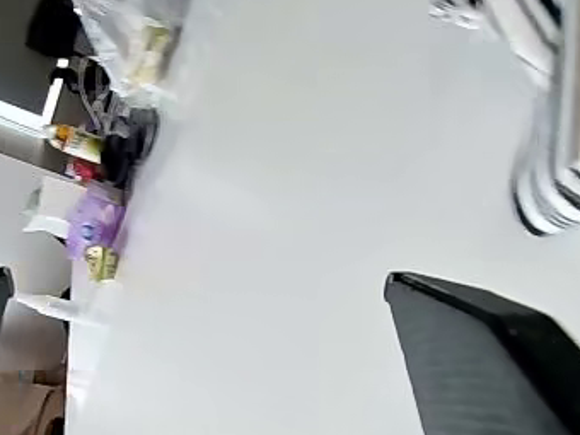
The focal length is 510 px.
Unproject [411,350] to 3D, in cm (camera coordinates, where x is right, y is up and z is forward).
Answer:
(2.1, -2.4, 9.4)

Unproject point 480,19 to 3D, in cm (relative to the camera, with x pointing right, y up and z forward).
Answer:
(6.6, 6.9, 20.3)

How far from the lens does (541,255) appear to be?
15.6 centimetres

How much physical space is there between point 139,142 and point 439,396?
82.5cm

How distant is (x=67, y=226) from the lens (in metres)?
0.819

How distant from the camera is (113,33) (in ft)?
2.707

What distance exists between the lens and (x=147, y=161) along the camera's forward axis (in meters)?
0.760

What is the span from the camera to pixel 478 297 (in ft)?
0.262

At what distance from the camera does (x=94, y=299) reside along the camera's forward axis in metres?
0.740

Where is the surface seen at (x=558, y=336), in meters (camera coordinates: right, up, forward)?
(0.033, -0.015, 0.069)

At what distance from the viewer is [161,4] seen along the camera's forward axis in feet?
2.774

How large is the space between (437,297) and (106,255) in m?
0.699

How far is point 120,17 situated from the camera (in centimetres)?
81.7

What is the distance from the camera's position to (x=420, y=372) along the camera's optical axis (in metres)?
0.091

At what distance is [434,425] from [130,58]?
2.823ft
